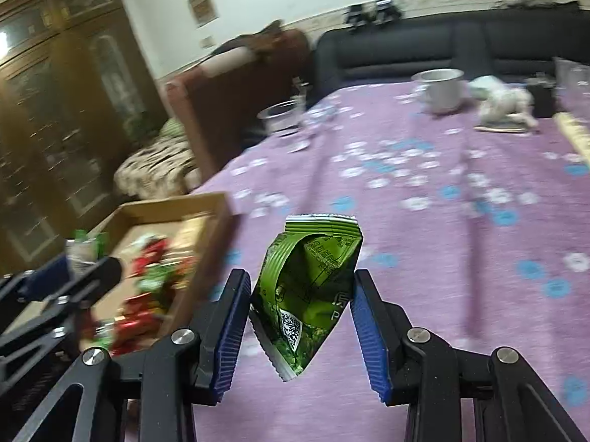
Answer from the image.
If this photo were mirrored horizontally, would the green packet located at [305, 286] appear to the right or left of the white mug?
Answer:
right
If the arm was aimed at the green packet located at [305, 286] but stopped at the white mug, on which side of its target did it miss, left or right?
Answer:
right
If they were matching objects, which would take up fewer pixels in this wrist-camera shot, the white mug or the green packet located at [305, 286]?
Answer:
the white mug
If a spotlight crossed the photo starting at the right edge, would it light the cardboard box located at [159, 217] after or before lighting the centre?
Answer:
after
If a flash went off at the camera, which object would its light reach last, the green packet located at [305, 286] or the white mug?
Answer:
the white mug
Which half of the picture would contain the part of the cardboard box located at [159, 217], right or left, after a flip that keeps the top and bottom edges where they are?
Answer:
right
